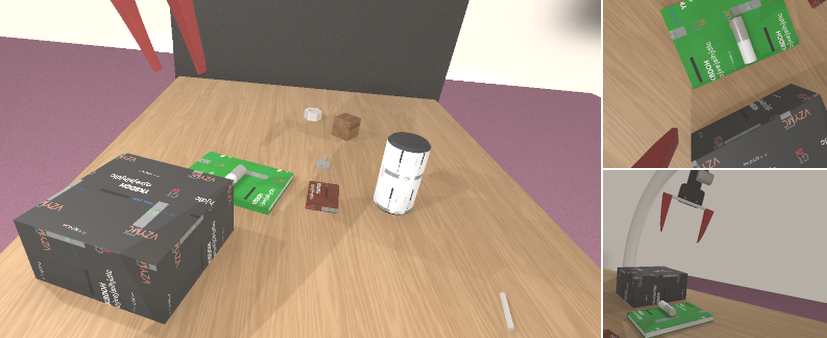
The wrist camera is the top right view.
Does the TCP fall short of the book after 18 inches along its heading?

no

Which vertical adjustment, up or down in the camera picture, aims the jaws straight at the box?

down

How far are the gripper fingertips from the battery in inches?

7

